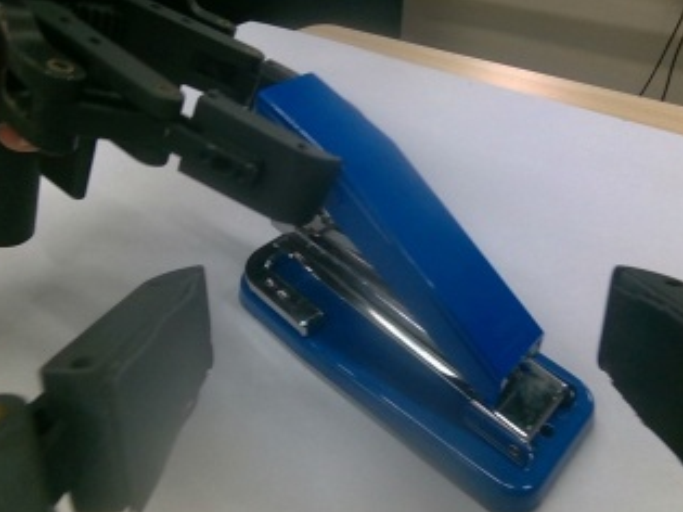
Euclidean distance pixel (486,31) to pixel (365,57) (centimeters): 115.5
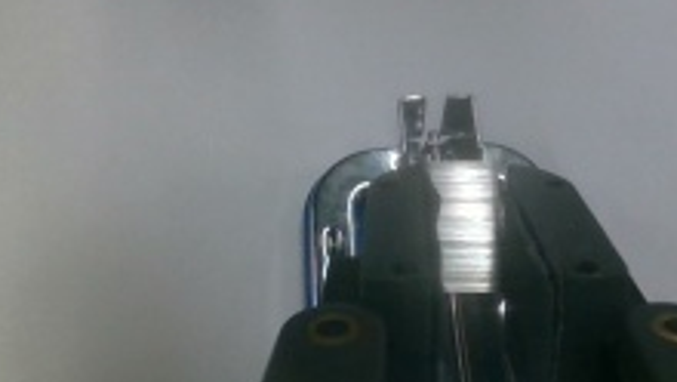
Euclidean distance pixel (247,349) to pixel (558,269) (centimeters): 9.1
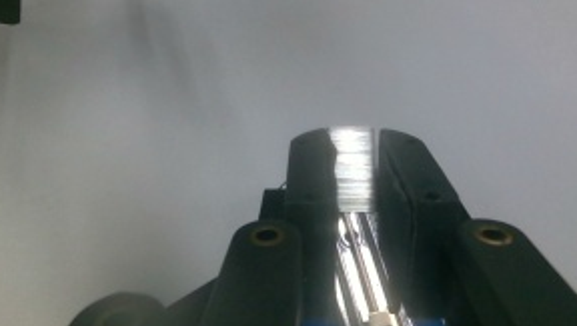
Euclidean distance pixel (57,297) to pixel (191,153) (centimeters): 8.5
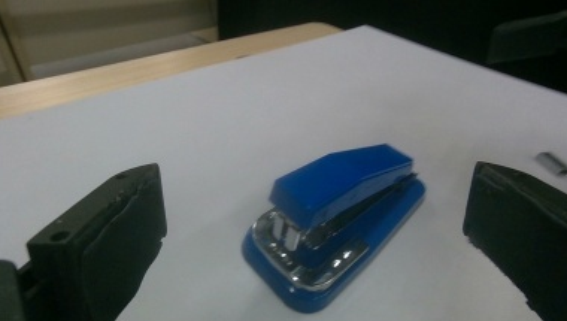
Euclidean distance pixel (127,173) to pixel (334,300) (centimeters): 13.0
